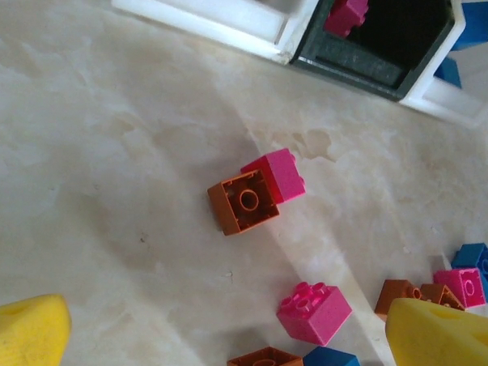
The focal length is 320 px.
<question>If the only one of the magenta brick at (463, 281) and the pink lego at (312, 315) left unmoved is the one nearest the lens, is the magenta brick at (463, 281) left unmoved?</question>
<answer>No.</answer>
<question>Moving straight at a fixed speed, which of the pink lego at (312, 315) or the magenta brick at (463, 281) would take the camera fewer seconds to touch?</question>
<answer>The pink lego.</answer>
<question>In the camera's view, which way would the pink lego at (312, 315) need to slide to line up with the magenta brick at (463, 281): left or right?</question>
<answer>Right.</answer>
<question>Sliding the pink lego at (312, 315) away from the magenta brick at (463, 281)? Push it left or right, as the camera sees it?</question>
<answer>Left.</answer>
